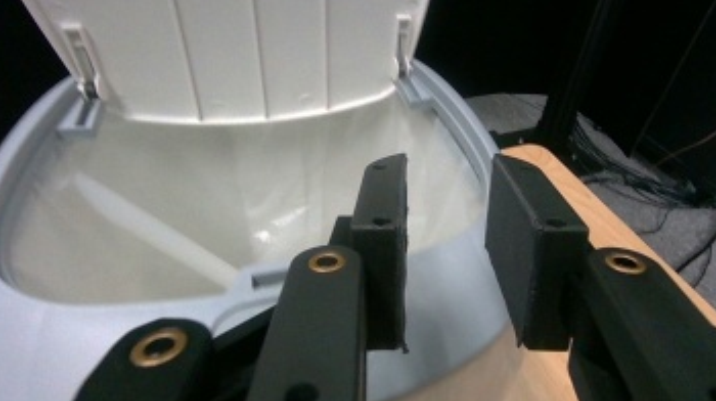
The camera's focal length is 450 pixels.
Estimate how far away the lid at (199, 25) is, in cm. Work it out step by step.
Real size ≈ 16.2 cm
Opposite edges: (39, 25), (420, 25)
Size in the image = 420 - 39 = 381 px
Distance from the camera = focal length × real size / size in the image = 450 × 16.2 / 381 = 19.1 cm
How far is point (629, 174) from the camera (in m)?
1.540
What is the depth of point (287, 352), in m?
0.054
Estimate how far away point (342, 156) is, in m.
0.296
